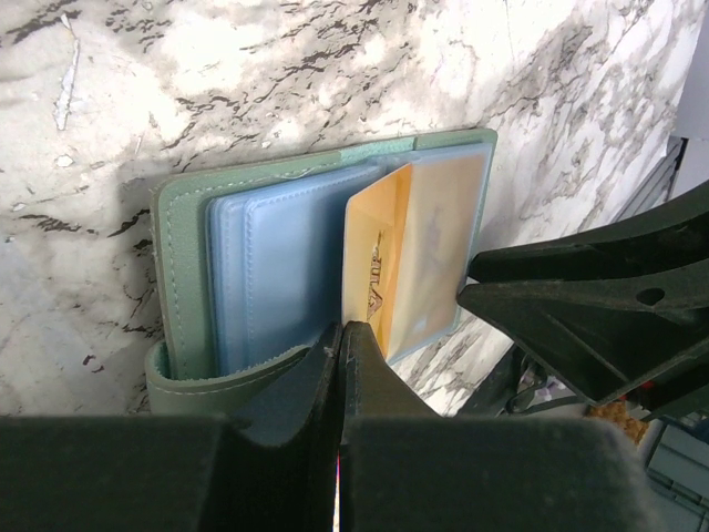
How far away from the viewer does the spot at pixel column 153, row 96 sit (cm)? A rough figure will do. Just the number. 10
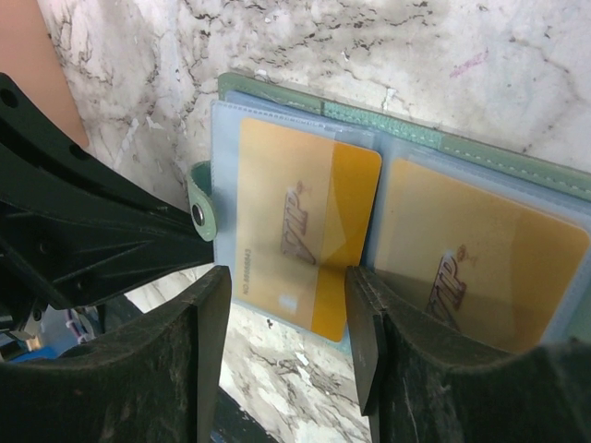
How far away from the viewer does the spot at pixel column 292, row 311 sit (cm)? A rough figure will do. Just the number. 17
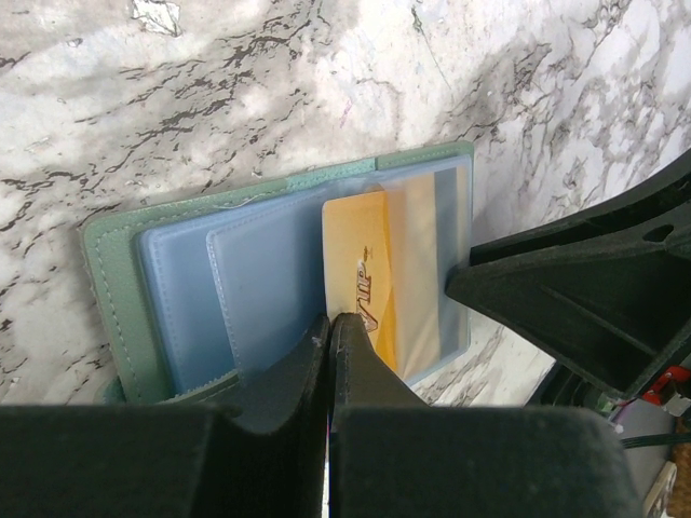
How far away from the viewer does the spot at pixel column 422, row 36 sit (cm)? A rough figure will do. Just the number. 18
